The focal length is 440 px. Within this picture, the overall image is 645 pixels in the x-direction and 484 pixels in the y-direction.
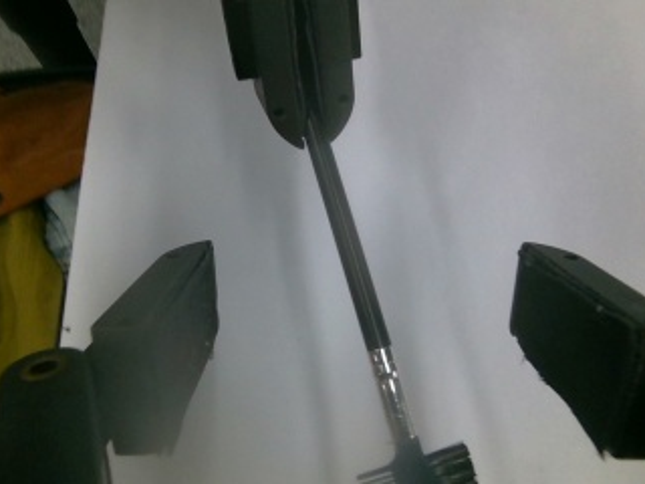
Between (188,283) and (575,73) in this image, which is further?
(575,73)

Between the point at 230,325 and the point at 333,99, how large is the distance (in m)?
0.097

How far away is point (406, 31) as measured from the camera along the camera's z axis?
0.192m

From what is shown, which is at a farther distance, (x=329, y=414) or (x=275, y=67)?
(x=329, y=414)

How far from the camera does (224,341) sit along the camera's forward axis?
0.547ft

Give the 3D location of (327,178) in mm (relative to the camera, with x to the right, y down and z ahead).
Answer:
(1, -16, 110)

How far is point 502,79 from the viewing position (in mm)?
186

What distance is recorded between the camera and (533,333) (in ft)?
0.291

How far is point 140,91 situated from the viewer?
0.625 ft

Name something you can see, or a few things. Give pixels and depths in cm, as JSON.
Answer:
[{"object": "stick", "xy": [343, 243], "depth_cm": 10.6}]

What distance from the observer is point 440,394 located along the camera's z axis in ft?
0.525

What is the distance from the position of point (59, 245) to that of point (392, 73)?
0.669 feet

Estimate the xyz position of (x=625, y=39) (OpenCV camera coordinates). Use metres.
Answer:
(0.132, -0.088, 0.188)

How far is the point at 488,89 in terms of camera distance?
18.5 centimetres

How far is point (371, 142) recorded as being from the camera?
0.597ft

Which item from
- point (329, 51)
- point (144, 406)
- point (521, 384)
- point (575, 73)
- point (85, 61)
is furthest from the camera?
point (85, 61)

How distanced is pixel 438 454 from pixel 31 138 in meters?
0.291

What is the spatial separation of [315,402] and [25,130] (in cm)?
25.0
